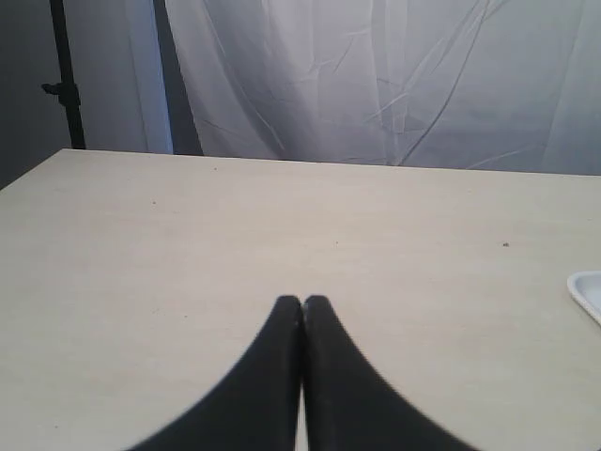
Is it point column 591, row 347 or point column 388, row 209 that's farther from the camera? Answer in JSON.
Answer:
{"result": "point column 388, row 209"}
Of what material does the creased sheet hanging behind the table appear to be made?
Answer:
The sheet appears to be made of plastic.
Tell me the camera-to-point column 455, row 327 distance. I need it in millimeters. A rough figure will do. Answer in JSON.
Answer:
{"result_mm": 391}
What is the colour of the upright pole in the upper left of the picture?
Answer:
The upright pole is black.
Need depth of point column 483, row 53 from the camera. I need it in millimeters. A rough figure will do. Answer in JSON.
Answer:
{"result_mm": 733}
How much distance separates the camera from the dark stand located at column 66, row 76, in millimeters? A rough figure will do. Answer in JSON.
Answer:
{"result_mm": 726}
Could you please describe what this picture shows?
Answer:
The picture shows a largely empty, pale tabletop with dark gripper fingers in the foreground, part of a white object at the right edge, and a pale sheet and a dark pole in the background.
